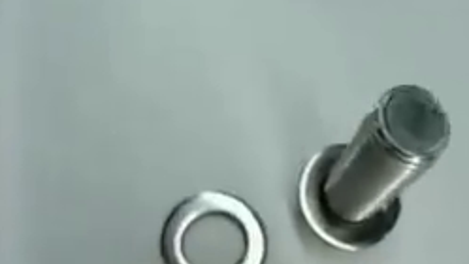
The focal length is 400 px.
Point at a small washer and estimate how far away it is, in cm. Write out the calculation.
Location: (210, 202)
Edge pixels: (162, 243), (264, 243)
Apparent span = 264 − 162 = 102 px
True span ≈ 3.5 cm
Depth = focal length × true span / apparent span = 400 × 3.5 / 102 = 13.7 cm
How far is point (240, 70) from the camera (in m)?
0.17
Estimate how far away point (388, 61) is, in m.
0.16
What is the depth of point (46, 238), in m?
0.14
